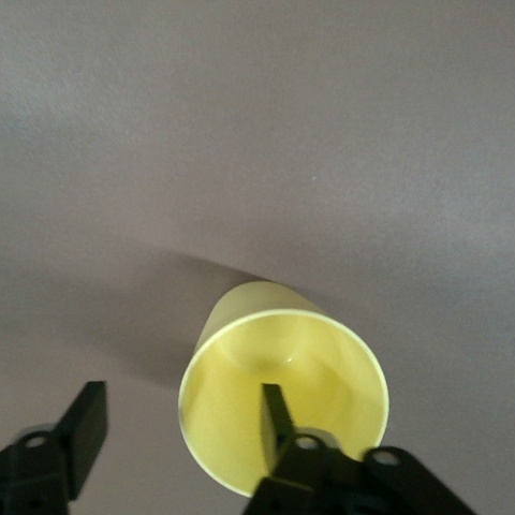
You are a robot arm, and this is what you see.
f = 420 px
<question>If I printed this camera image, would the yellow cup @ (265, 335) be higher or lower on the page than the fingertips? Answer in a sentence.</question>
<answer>In the camera image, the yellow cup @ (265, 335) appears higher than the fingertips.</answer>
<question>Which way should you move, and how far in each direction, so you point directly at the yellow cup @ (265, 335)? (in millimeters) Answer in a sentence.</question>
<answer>The offset is 41mm to the right and 17mm up.</answer>
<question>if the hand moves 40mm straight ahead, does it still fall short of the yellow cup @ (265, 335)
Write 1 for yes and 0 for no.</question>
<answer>1</answer>
